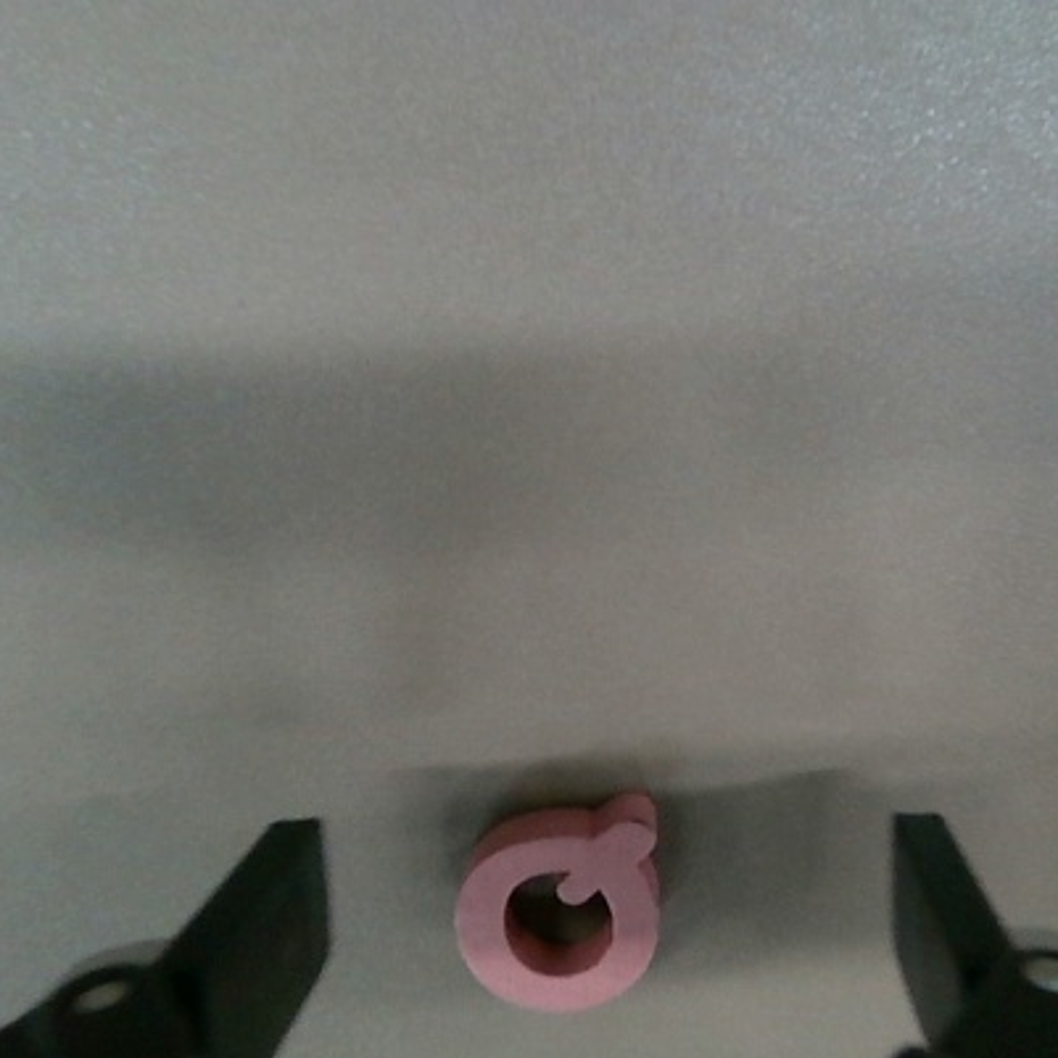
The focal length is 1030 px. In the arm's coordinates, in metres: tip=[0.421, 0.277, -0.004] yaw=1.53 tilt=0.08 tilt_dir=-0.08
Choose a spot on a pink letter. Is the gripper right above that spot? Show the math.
Pink letter: at (560, 908)
Where the gripper would land: (609, 840)
Error right in the picture ~ -0.008 m
Error up in the picture ~ -0.013 m
Picture right, in the arm's axes = (cos(yaw), sin(yaw)) = (cos(1.53), sin(1.53)) = (0.041, 0.999)
Picture up, in the arm's axes = (-sin(yaw), cos(yaw)) = (-0.999, 0.041)
Move = error right * picture right + error up * picture up = -0.008 * (0.041, 0.999) + (-0.013) * (-0.999, 0.041) = (0.013, -0.009) m
Target = tip + move = (0.421, 0.277) + (0.013, -0.009) = (0.434, 0.268) m
Distance to move = sqrt(0.013**2 + (-0.009)**2) = 0.016 m
Lined up (within 0.02 m)? 0.016 < 0.02, so yes
